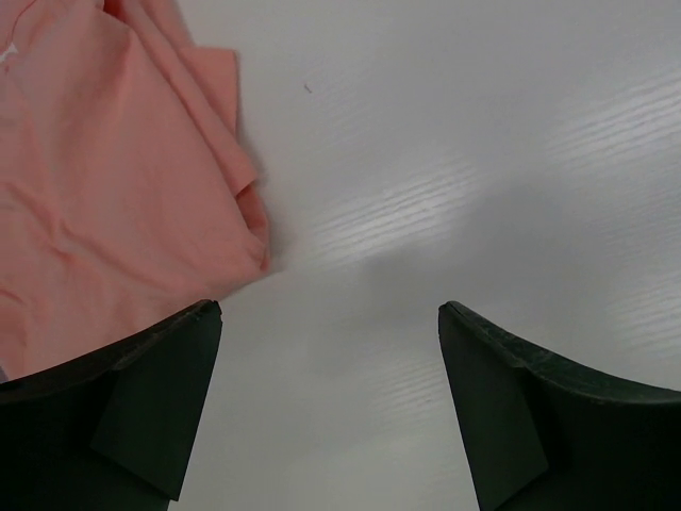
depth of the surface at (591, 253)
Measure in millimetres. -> 213
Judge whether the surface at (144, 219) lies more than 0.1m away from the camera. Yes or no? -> Yes
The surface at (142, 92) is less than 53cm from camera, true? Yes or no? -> Yes
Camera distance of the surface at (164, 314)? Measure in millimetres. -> 261
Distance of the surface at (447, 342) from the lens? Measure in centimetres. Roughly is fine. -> 14
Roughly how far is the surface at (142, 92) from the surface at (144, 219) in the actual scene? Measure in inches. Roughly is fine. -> 3
